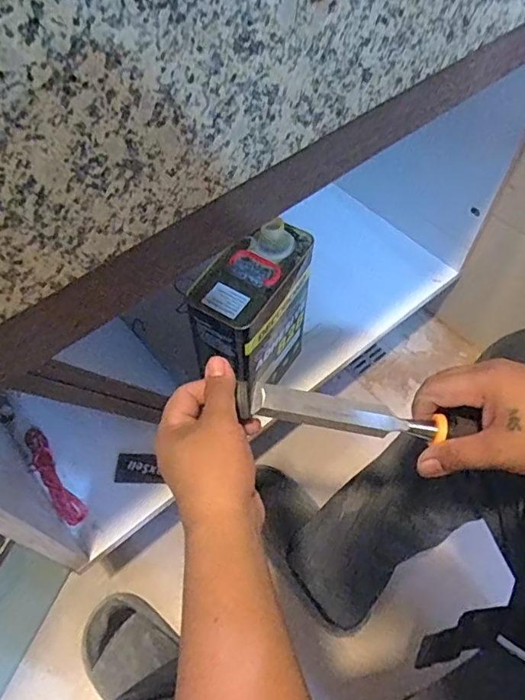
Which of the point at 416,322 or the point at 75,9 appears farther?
the point at 416,322

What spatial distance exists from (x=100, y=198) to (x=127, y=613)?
26.97 inches

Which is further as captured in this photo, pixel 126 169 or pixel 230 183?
pixel 230 183

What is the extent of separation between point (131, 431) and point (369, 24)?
0.636m

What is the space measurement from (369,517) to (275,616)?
1.328 feet

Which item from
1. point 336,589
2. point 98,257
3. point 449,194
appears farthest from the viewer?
point 449,194

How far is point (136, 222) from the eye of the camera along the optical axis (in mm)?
289

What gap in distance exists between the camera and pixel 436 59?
0.380m

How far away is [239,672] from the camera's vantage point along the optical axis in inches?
10.57

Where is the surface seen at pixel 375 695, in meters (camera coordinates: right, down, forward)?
(0.157, 0.480, 0.713)

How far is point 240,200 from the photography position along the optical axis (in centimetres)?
39.0

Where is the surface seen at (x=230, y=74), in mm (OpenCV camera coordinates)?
(-16, -142, 264)

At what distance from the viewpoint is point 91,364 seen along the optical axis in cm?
78.4

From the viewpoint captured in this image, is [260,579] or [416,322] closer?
[260,579]

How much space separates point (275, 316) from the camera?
2.077ft

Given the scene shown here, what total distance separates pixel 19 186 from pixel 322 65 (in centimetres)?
19.0

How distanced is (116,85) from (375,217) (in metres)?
0.817

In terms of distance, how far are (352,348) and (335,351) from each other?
30 millimetres

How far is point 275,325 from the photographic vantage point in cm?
65.7

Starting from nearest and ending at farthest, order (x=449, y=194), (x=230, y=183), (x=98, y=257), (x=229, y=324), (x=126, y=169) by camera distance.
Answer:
(x=126, y=169) < (x=98, y=257) < (x=230, y=183) < (x=229, y=324) < (x=449, y=194)

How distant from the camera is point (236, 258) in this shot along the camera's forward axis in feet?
2.067

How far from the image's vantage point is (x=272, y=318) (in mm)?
630

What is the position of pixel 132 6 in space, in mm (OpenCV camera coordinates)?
(-53, -140, 209)
